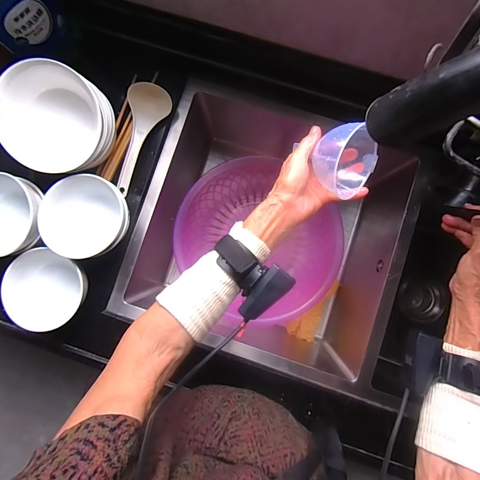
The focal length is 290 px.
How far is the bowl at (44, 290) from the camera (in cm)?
47.8
